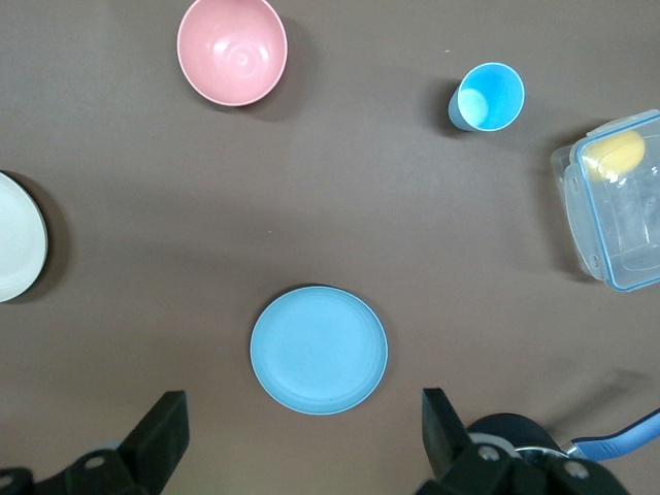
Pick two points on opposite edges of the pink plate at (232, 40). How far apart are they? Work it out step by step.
Physical span ≈ 13.6 cm
Edge pixels: (177, 53), (287, 53)
Span in pixels = 287 - 177 = 110 px
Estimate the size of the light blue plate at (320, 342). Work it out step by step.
Physical span ≈ 20.3 cm
Edge pixels: (251, 350), (387, 350)
Span in pixels = 387 - 251 = 136 px
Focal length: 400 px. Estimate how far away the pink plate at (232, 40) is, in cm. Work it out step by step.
Distance = focal length * physical span / span in pixels = 400 * 13.6 / 110 = 49.5 cm
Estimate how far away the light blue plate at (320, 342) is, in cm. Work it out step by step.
Distance = focal length * physical span / span in pixels = 400 * 20.3 / 136 = 59.7 cm
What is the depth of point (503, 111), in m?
0.496
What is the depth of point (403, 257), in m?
0.578
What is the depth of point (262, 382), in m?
0.598
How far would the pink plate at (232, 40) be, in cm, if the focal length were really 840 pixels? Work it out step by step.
Distance = focal length * physical span / span in pixels = 840 * 13.6 / 110 = 103.9 cm
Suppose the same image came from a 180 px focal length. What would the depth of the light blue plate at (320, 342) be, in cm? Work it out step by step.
Distance = focal length * physical span / span in pixels = 180 * 20.3 / 136 = 26.9 cm
